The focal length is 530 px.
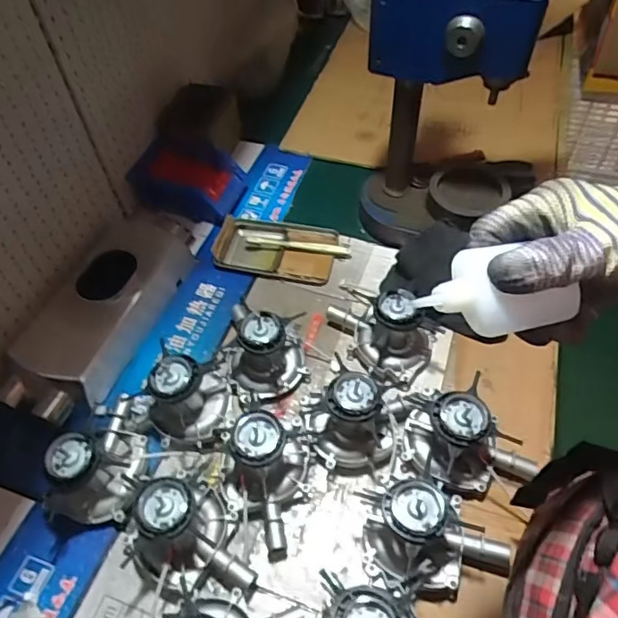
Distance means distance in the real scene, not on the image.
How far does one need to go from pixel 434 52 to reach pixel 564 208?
0.466 m

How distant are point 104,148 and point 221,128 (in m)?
0.260

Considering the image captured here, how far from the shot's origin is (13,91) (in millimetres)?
673

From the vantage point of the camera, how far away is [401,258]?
2.551ft

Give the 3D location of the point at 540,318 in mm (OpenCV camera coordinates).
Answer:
(124, 5, 287)

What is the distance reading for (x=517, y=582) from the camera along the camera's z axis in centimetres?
37.2

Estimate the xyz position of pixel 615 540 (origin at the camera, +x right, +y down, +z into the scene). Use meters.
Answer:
(0.187, 0.141, 0.327)

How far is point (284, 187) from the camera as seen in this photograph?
1.014 meters

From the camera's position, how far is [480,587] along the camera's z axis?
57.9 cm

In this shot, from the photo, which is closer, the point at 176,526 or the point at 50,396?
the point at 176,526

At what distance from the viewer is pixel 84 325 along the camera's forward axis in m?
0.752

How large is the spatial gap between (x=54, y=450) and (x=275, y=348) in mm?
278

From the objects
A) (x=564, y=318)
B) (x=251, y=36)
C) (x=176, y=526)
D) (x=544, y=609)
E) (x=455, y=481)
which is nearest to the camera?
(x=564, y=318)

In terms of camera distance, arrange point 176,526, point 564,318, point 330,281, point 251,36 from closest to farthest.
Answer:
1. point 564,318
2. point 176,526
3. point 330,281
4. point 251,36

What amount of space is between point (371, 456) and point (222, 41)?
1.032 metres

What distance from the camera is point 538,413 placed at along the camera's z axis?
712 mm

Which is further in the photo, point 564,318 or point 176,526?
point 176,526

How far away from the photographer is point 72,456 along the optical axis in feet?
1.913

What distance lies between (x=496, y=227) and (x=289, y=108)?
39.77 inches

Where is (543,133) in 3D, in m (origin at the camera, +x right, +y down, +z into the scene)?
(0.534, -0.400, 1.222)

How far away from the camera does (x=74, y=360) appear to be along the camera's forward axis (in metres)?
0.734

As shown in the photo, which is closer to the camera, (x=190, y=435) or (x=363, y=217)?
(x=190, y=435)

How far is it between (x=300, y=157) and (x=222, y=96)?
0.194m
